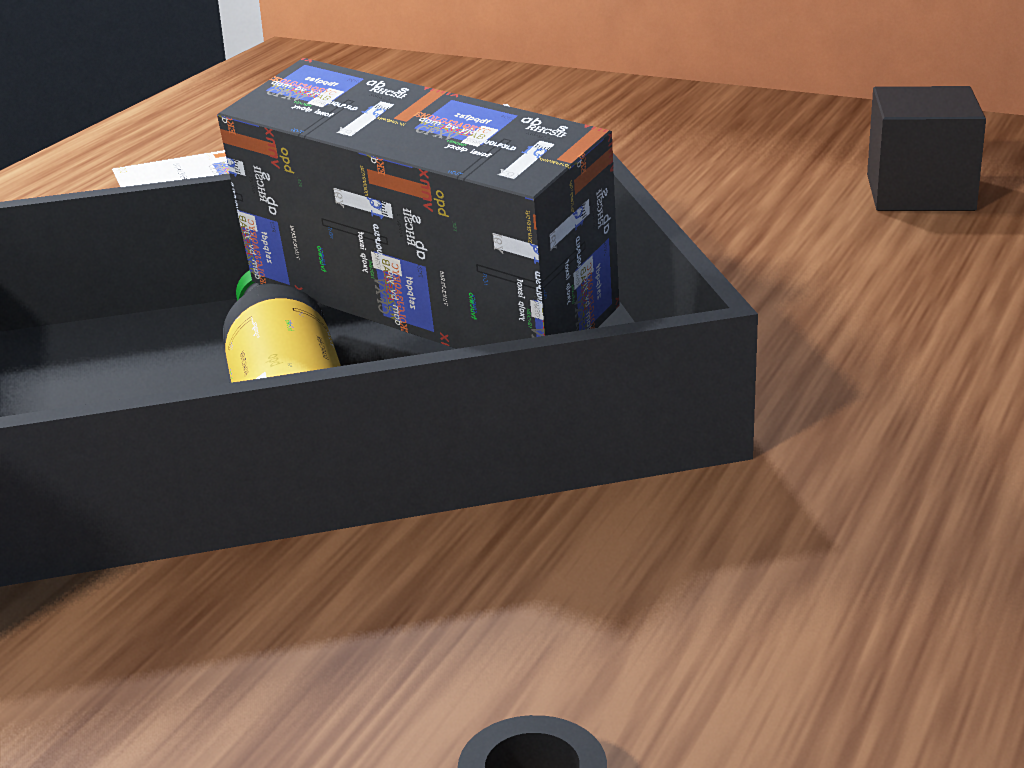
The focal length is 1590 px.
### Estimate the true distance between the box at x=424, y=206 and pixel x=100, y=183. No need to be exact. Tell me briefly.
About 17 inches.

### In three-dimensional space, how far apart are pixel x=450, y=476 and the block at x=925, y=148? No need to be exact. Answer in a sentence.
My estimate is 17 inches.

### Which of the box at x=424, y=206 and the block at x=925, y=148 is at the front, depth-wise? Tell me briefly.
the box

### I need the actual distance from pixel x=551, y=133 to pixel x=345, y=717, not the on-screen one. No need to be exact. Tell me briefly.
Roughly 11 inches in a straight line.

### Which is at less depth: pixel x=450, y=476 or pixel x=88, y=275? Answer in a sentence.
The nearer one is pixel x=450, y=476.

